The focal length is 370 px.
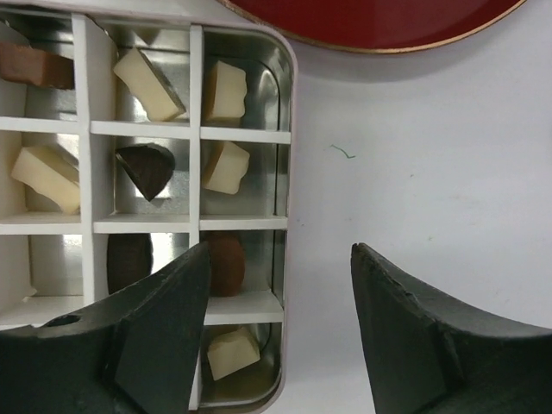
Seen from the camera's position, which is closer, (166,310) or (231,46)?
(166,310)

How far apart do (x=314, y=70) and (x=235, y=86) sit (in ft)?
0.190

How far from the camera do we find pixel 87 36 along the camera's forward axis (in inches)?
6.13

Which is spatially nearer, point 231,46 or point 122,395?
point 122,395

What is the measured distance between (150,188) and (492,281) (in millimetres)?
234

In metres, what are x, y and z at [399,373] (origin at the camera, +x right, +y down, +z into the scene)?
(0.029, 0.039, 0.086)

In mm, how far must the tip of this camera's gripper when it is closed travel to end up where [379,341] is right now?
58

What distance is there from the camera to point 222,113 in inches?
7.33

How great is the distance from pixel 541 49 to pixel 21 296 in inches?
13.60

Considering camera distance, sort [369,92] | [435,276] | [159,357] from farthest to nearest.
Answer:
[435,276] → [369,92] → [159,357]

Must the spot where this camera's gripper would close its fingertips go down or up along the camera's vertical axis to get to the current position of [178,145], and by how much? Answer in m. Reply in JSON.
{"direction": "up", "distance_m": 0.051}

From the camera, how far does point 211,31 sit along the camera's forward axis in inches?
6.74

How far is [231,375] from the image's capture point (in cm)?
20.3

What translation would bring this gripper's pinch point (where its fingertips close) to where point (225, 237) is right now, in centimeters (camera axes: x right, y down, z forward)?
(-2.8, -0.1, 4.8)

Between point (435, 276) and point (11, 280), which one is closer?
point (11, 280)

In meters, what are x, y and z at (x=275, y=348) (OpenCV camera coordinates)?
(0.000, 0.072, 0.190)

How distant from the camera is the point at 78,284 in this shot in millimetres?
206

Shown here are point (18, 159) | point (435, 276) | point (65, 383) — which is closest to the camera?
point (65, 383)

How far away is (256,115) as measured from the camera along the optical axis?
0.218 metres

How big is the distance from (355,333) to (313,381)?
4.2cm

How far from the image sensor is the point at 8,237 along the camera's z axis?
0.177 metres

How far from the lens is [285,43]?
0.546 ft

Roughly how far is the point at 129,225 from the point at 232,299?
0.066 metres

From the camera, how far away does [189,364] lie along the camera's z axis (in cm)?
11.4

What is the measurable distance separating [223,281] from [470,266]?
17.2 centimetres

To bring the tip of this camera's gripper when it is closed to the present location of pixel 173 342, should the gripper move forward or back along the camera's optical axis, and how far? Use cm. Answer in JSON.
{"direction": "back", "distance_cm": 5.1}

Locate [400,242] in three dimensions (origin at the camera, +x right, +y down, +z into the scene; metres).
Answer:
(0.082, 0.023, 0.243)
